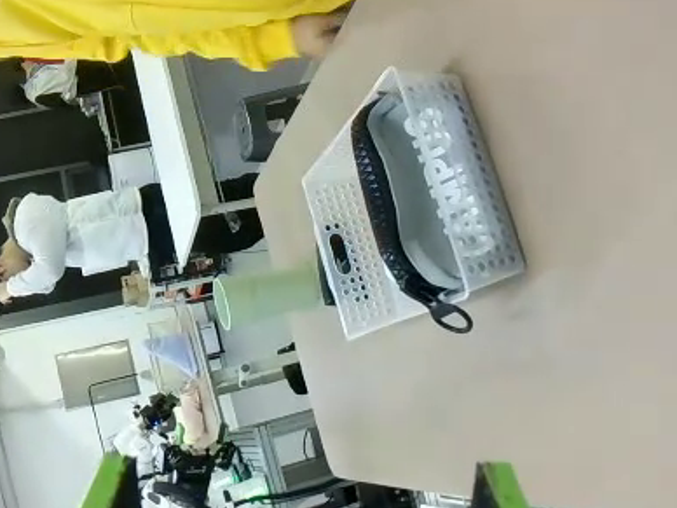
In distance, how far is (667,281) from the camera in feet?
1.305

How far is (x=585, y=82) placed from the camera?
43.9 centimetres

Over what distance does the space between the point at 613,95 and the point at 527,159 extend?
0.108 m

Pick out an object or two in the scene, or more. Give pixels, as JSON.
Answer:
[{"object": "basket", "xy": [348, 240]}]

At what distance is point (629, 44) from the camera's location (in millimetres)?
391

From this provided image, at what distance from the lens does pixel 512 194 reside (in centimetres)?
53.7

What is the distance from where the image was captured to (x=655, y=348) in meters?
0.418

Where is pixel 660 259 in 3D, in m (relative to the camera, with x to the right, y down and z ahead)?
(0.223, 0.001, 0.402)

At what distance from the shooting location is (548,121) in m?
0.481

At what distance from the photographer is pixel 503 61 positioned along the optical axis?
51.2 cm

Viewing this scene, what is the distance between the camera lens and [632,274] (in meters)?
0.430

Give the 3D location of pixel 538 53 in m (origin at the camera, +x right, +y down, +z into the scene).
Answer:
(0.161, -0.159, 0.475)
